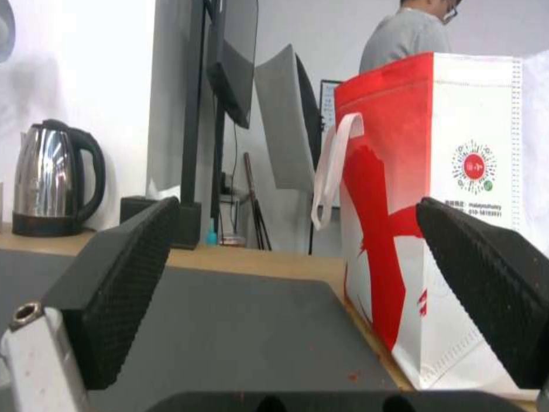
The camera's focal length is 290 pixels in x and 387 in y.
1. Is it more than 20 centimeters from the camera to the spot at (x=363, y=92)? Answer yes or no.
Yes.
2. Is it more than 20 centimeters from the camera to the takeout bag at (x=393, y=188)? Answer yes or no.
Yes.
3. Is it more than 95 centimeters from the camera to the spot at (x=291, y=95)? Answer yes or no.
Yes.
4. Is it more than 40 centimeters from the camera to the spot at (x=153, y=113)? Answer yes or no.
Yes.
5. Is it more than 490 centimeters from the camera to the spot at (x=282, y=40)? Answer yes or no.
No.
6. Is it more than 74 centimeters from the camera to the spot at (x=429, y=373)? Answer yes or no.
No.
